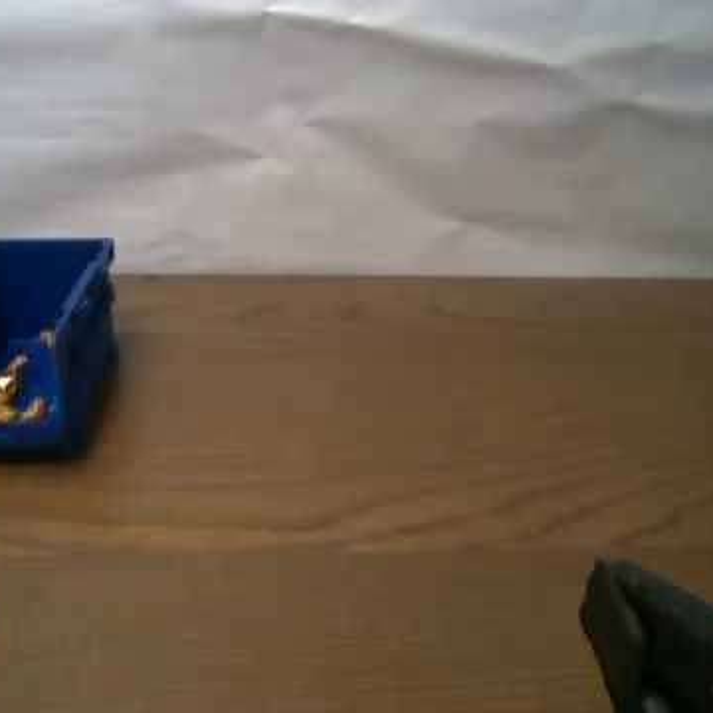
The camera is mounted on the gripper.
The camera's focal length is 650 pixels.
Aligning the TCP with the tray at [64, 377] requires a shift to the left.
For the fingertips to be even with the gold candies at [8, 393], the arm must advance 225mm.
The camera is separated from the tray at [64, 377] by 336mm.
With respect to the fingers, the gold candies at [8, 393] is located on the left.
